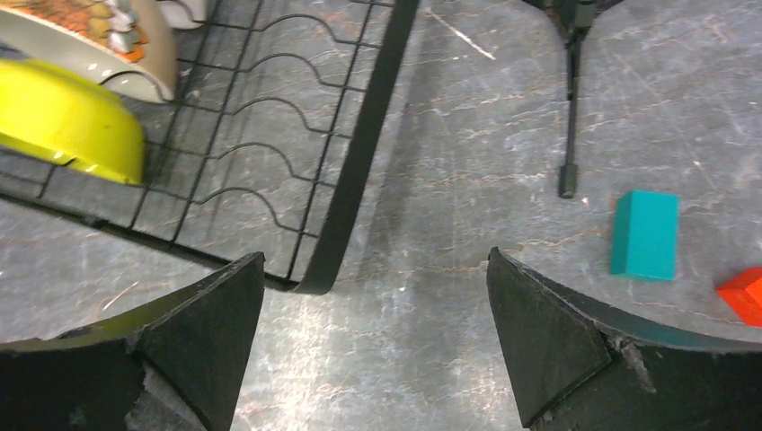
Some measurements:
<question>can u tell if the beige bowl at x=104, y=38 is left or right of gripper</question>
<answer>left</answer>
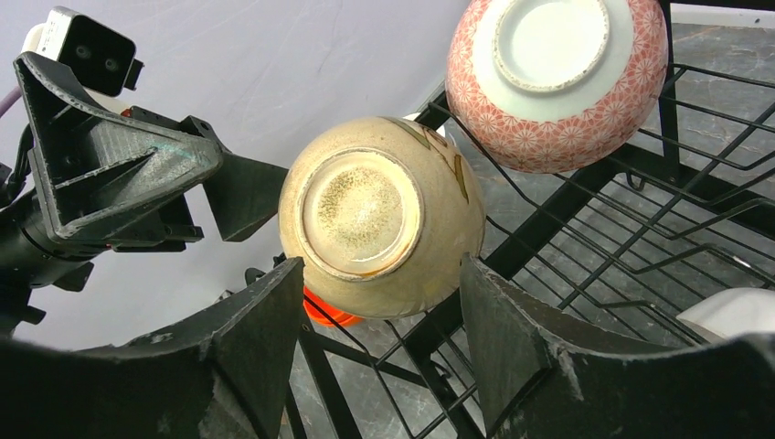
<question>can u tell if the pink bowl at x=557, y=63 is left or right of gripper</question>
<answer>right</answer>
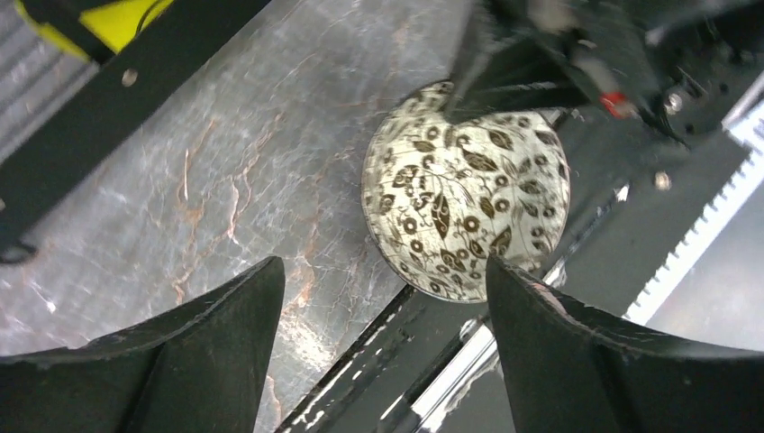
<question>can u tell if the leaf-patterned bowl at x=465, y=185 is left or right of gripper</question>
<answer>right</answer>
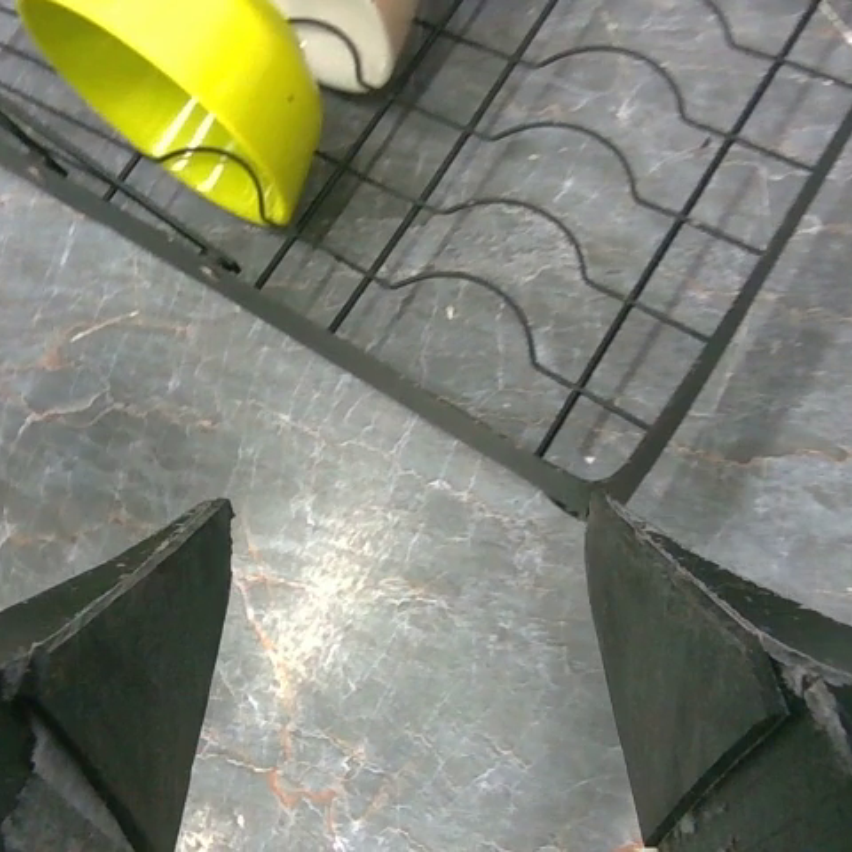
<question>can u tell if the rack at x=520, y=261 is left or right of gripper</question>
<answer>right</answer>
